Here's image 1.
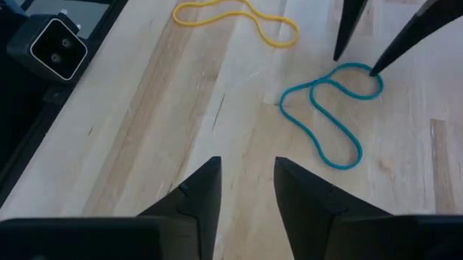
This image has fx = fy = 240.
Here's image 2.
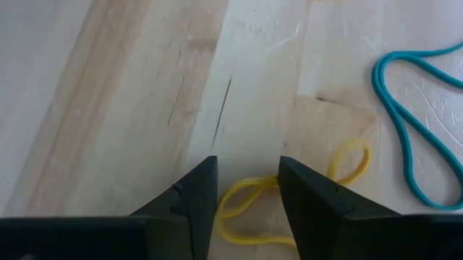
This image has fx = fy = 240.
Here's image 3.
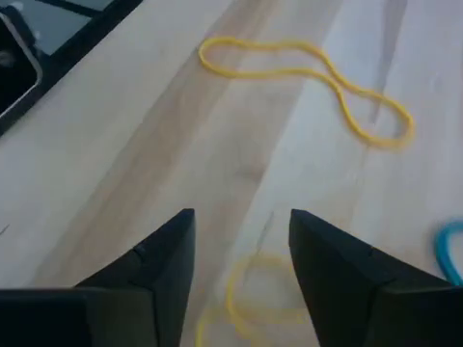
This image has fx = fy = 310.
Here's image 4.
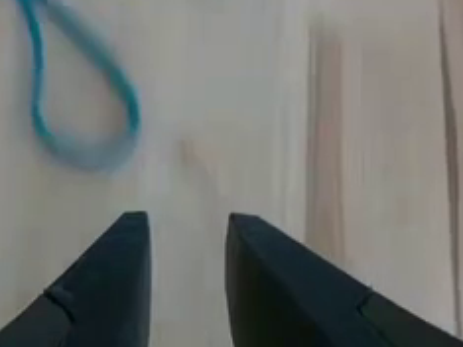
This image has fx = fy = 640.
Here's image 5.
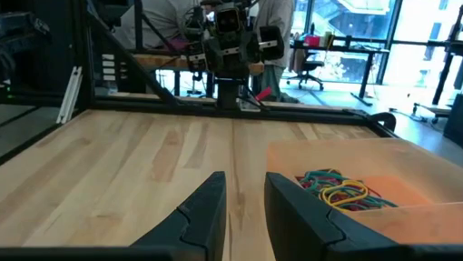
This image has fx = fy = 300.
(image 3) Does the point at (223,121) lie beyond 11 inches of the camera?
No.
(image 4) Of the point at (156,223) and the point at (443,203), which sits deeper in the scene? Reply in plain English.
The point at (443,203) is deeper.
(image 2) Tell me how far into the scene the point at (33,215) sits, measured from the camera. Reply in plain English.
Around 3.1 inches.
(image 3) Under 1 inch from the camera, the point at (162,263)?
No.
